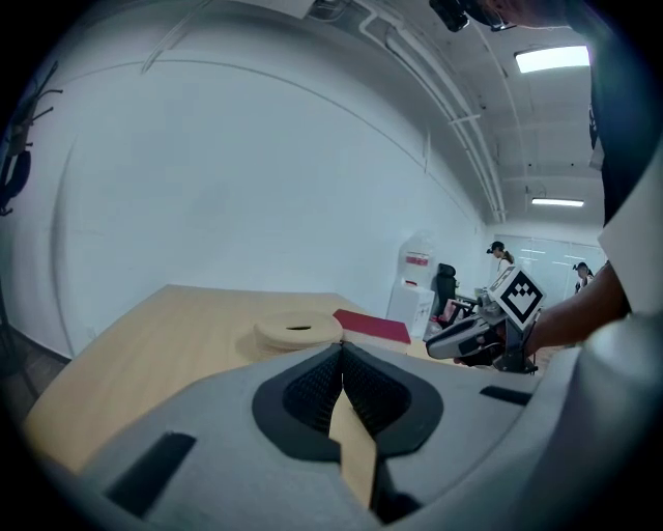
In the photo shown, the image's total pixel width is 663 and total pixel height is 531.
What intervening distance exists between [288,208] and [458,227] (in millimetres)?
2489

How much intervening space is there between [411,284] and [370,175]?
96.8 centimetres

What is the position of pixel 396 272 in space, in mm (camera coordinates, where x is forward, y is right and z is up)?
(1364, 557, -63)

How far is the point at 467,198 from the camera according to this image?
2.18 m

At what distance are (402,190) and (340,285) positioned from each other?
3.364ft

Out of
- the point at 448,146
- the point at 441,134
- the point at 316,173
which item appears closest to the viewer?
the point at 316,173

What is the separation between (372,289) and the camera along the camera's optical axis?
124.4cm

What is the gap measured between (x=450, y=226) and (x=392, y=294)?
1.42m

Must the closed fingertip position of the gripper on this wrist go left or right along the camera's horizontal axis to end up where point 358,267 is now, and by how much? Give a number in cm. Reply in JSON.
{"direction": "right", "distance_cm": 17.0}

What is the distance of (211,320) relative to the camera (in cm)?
41.9

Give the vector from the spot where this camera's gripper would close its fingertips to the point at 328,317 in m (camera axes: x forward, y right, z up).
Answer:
(0.320, -0.025, -0.096)

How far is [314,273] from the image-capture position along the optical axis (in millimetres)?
977

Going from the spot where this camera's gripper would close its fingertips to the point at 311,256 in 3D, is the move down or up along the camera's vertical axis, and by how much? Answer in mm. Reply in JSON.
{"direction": "up", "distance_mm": 106}

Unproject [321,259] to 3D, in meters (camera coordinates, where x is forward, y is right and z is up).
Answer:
(0.989, -0.084, 0.035)

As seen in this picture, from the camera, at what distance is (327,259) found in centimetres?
101.0

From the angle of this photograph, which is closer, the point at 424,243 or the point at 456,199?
the point at 424,243

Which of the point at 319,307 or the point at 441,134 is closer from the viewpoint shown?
the point at 319,307

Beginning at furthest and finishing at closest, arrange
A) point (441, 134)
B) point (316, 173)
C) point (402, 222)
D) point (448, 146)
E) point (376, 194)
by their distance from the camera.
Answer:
1. point (448, 146)
2. point (441, 134)
3. point (402, 222)
4. point (376, 194)
5. point (316, 173)

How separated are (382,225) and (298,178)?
727mm

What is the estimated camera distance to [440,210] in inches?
66.06

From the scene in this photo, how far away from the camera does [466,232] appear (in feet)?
7.40

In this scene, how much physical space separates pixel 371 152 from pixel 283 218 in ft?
2.87

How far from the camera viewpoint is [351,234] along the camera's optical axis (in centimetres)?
107.3

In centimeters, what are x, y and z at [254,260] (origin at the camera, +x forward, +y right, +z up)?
(78.7, -43.3, 2.4)

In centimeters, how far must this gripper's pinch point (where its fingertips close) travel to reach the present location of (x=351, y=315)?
49.8

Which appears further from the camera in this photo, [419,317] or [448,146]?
[448,146]

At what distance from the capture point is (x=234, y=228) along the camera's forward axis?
0.71m
